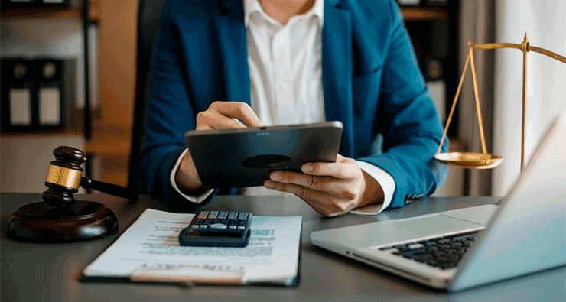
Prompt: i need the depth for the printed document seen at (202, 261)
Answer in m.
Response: It's about 1.003 metres away.

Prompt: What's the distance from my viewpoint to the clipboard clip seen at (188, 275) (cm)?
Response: Roughly 95.5 centimetres from the viewpoint.

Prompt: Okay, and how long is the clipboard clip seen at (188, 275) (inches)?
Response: Somewhere around 4.9 inches.

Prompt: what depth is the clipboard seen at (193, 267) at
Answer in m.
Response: Approximately 0.979 metres.

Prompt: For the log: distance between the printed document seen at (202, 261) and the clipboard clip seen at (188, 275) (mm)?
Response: Approximately 50 millimetres.

